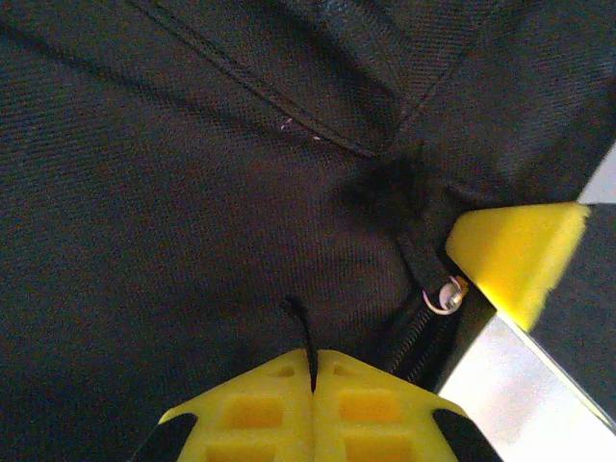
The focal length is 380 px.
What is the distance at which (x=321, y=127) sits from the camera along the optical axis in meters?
0.100

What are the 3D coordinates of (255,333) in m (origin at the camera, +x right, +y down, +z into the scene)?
(-0.016, 0.031, 0.114)

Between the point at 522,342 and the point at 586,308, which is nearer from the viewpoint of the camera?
the point at 586,308

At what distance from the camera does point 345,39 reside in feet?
0.307

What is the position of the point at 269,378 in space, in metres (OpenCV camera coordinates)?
(-0.008, 0.030, 0.076)

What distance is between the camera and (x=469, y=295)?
0.374 ft

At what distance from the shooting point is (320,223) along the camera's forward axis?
0.109m

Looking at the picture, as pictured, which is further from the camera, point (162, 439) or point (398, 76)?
point (398, 76)

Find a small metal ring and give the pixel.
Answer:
(445, 297)

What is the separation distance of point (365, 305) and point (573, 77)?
0.092 meters

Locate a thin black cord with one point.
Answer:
(303, 328)

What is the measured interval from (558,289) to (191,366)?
0.330 ft

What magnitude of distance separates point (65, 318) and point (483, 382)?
157mm

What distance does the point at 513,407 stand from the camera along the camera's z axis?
16.6 cm

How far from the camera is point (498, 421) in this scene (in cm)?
16.5

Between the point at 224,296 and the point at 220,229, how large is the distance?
0.020m

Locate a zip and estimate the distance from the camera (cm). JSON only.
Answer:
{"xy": [416, 349], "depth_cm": 11.6}

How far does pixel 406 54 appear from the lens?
0.325 ft

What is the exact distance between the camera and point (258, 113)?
9.6cm

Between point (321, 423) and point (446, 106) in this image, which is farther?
point (446, 106)
